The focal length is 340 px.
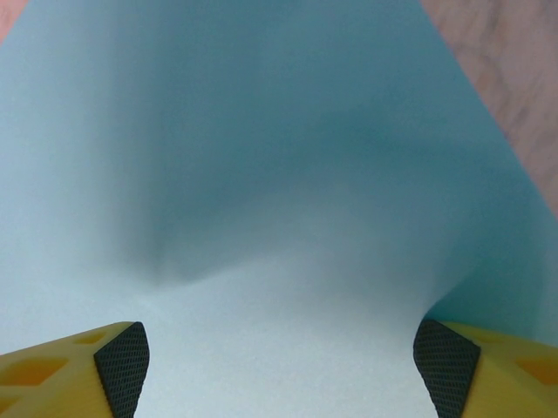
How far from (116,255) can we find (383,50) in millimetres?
99

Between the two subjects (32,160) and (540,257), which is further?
(32,160)

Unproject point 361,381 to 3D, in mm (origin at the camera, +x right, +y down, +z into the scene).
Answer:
(24, 50, 100)

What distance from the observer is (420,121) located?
0.255ft

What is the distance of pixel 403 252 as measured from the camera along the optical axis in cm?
8.7

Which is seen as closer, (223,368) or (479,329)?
(479,329)

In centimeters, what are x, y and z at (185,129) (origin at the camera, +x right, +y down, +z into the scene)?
(-2.6, -2.3, 9.4)

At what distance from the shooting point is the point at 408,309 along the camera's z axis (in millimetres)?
90

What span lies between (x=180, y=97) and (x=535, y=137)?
85mm

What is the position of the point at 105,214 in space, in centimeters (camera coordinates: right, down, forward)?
(-5.6, 0.1, 10.9)

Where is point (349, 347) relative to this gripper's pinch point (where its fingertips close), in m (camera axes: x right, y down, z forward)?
(0.019, 0.005, 0.005)

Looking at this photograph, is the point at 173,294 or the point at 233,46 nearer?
the point at 233,46

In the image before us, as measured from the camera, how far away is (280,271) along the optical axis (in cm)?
9.8

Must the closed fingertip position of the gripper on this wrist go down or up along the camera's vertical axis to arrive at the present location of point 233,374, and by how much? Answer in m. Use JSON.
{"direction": "down", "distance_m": 0.019}

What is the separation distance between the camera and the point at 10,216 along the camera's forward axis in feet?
0.397

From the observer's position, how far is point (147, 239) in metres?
0.107

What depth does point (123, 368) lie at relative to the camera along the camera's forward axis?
8.1cm

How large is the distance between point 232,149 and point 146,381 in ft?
0.308

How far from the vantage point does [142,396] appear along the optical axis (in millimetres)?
128

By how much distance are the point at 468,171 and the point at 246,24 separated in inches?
2.48

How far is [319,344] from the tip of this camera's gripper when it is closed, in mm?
14

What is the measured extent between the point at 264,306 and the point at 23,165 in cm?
9.3

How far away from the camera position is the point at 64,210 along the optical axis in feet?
0.372

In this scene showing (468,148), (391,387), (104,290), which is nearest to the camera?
(468,148)

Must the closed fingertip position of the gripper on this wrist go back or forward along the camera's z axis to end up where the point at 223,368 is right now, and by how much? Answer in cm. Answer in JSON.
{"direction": "forward", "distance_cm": 2.0}

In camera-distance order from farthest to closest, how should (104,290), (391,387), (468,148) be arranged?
(104,290) > (391,387) > (468,148)

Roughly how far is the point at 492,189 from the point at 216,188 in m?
0.069
